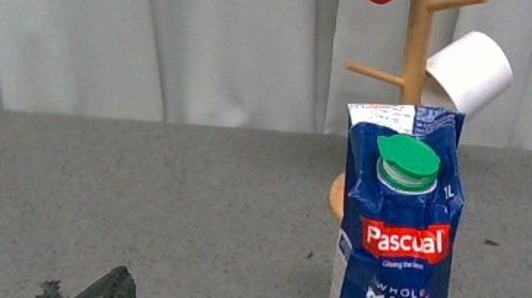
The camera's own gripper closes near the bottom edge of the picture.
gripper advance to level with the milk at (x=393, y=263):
16.0 centimetres
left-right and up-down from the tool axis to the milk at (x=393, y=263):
right by 2.7 centimetres / down by 11.8 centimetres
